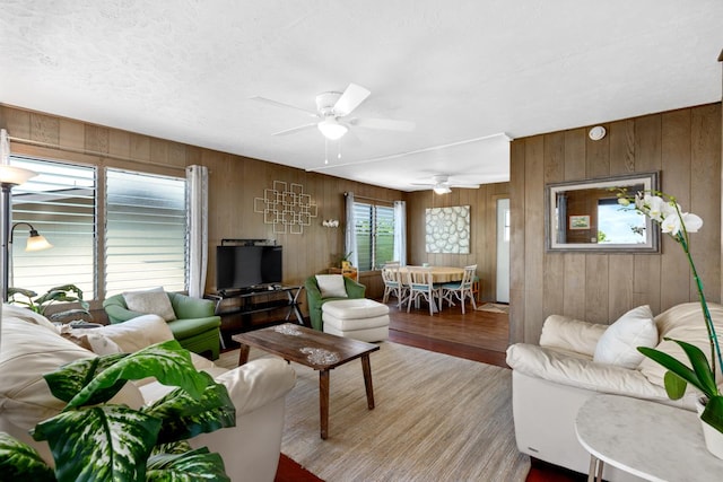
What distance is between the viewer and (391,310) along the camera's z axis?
20.2ft

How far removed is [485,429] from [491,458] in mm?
307

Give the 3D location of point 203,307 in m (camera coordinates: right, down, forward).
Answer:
(-1.66, 0.70, 3.61)

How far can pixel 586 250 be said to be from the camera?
3.41 m

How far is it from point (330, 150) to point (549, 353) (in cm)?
344

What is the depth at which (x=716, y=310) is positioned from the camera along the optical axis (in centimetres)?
191

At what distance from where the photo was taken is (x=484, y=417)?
2.51 m

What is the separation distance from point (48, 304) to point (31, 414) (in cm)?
299

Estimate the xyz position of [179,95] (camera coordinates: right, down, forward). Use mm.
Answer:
(-1466, -1171, 2752)

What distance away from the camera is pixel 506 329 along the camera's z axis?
193 inches

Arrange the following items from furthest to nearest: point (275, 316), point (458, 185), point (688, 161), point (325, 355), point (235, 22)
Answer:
point (458, 185), point (275, 316), point (688, 161), point (325, 355), point (235, 22)

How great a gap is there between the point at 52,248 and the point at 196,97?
2082mm

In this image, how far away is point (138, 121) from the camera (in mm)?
3357

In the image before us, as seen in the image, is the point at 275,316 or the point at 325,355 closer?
the point at 325,355

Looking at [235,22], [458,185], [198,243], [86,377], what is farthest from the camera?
[458,185]

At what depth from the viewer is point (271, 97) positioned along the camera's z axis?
2.79 metres

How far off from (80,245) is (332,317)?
2.73 meters

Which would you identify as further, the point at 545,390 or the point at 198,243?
the point at 198,243

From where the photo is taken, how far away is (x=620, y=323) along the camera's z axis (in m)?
2.07

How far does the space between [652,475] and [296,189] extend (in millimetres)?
5079

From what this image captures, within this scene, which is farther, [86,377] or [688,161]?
[688,161]

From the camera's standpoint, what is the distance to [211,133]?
3752 millimetres

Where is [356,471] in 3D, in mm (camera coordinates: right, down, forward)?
(-29, 1295, 1925)
